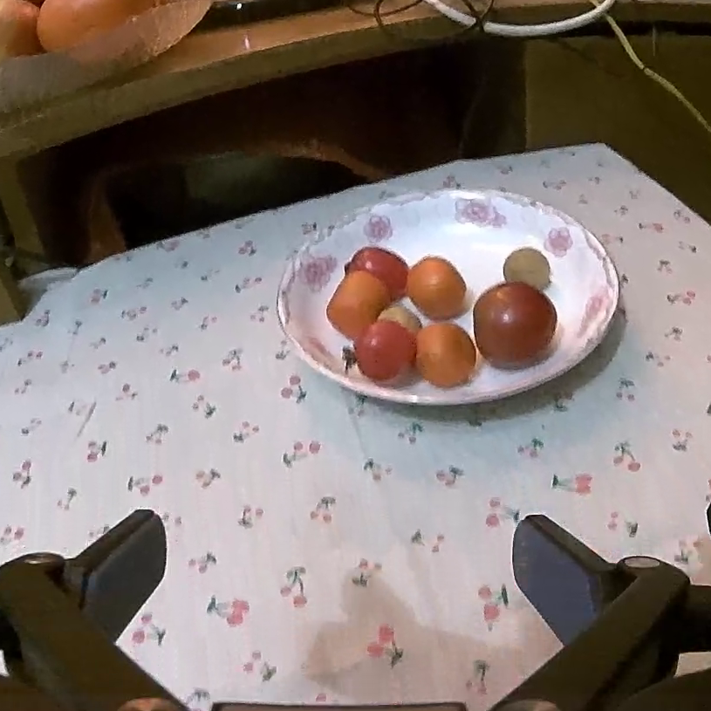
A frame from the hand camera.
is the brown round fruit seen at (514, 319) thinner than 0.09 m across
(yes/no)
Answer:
yes
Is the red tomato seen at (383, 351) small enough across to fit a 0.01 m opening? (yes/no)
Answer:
no
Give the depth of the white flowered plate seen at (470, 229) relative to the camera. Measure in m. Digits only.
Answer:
0.399
